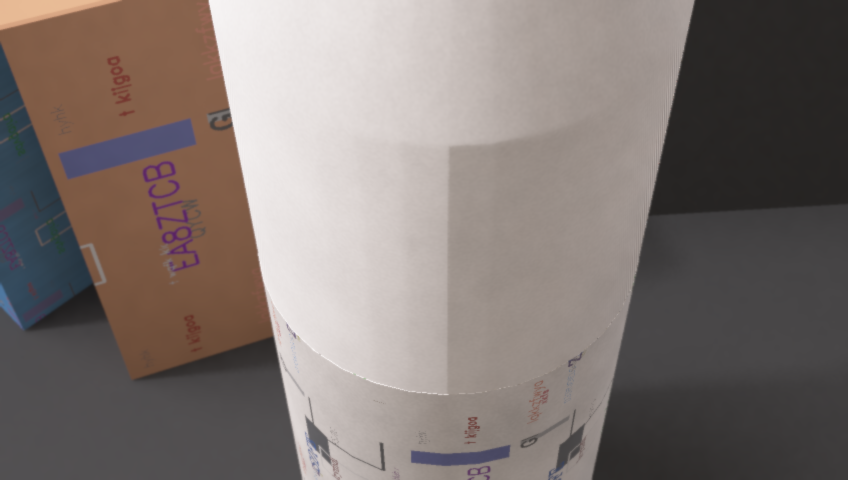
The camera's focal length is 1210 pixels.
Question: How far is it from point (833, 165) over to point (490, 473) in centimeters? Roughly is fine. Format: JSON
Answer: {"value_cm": 24}

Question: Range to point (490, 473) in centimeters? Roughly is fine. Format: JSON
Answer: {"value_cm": 28}

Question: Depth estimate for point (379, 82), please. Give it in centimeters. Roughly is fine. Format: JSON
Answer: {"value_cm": 19}

